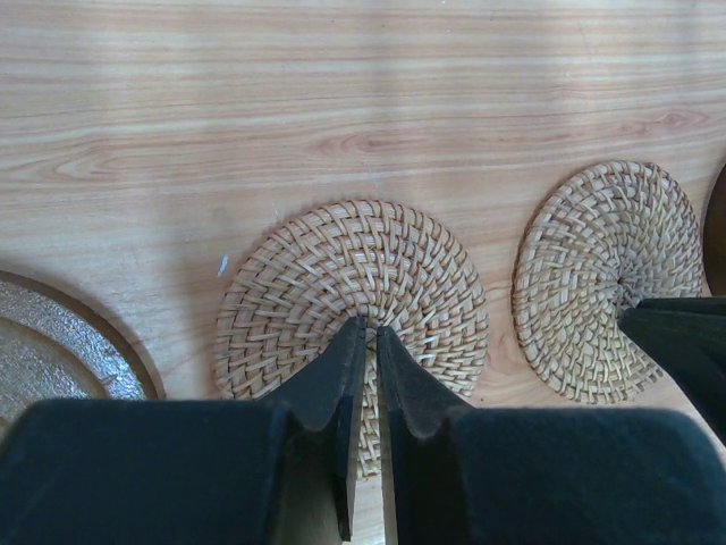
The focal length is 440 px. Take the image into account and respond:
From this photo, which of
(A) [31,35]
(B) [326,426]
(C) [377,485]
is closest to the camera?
(B) [326,426]

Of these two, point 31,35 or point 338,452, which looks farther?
point 31,35

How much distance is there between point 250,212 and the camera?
14.0 cm

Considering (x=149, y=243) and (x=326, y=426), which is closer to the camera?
(x=326, y=426)

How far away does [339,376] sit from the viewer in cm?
9.5

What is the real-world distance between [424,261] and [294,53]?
0.262 feet

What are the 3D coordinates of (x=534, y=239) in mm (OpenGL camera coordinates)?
(65, 15, -173)

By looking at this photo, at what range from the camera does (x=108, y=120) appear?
124mm

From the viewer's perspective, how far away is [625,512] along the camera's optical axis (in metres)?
0.029

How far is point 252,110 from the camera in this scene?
5.38 inches

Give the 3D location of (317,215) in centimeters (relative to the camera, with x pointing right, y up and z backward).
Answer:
(-1.7, 2.0, -14.5)

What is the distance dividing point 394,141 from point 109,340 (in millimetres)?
108

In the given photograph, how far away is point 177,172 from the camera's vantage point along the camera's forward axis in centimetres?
13.2

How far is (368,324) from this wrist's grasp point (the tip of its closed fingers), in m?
0.004

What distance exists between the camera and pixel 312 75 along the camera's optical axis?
141 millimetres

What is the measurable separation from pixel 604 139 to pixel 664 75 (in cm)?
4.4

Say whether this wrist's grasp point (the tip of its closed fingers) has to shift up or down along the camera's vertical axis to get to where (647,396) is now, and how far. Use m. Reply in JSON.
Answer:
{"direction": "down", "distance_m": 0.039}

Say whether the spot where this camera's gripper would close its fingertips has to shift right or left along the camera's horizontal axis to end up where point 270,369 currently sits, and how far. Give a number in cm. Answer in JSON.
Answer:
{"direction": "left", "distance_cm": 3.2}

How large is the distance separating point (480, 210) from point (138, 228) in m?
0.117

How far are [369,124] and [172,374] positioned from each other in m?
0.103

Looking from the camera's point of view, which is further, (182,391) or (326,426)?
(182,391)

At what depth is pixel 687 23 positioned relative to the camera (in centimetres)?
19.2

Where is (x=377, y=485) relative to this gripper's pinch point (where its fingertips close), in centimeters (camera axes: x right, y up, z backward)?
(0.3, -6.1, -1.9)

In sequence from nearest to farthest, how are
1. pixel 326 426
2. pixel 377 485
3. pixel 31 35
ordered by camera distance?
1. pixel 326 426
2. pixel 31 35
3. pixel 377 485

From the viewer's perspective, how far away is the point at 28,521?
0.094ft

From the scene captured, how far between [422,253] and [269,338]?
0.196 ft

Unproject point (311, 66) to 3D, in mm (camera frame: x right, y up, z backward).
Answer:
(-19, 67, -141)
